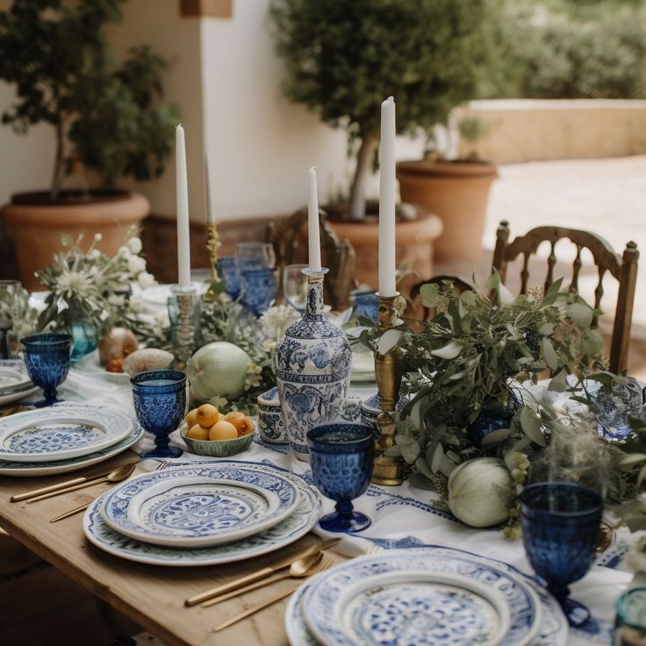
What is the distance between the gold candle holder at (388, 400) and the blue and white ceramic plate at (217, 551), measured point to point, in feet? 1.1
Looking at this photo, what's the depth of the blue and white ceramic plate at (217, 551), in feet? 5.5
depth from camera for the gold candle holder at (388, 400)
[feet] 6.2
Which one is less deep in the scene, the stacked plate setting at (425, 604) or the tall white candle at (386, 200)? stacked plate setting
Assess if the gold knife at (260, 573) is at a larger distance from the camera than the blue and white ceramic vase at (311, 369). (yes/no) no
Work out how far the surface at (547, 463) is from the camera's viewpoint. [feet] 5.5
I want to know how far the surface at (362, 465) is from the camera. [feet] 5.6
